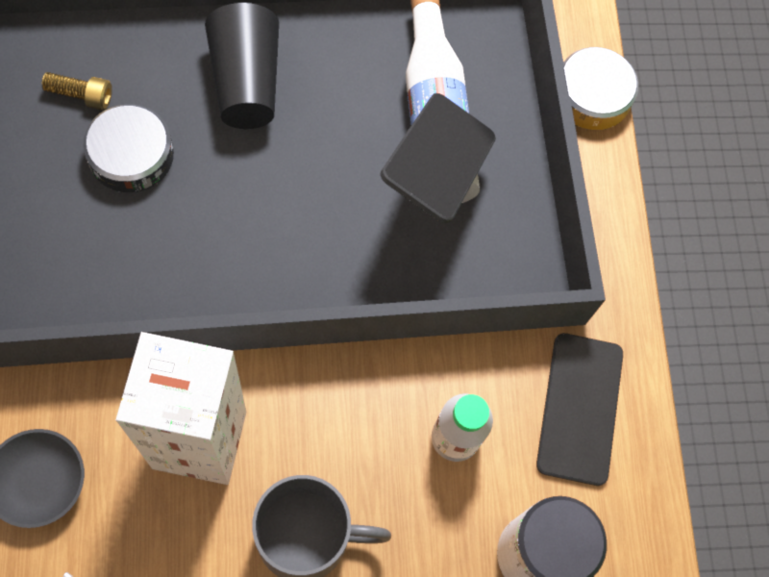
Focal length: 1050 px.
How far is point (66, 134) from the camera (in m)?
1.07
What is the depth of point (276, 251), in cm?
104.5
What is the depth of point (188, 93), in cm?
109.9
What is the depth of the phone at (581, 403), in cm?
102.8
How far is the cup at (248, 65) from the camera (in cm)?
103.4
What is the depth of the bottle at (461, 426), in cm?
88.8
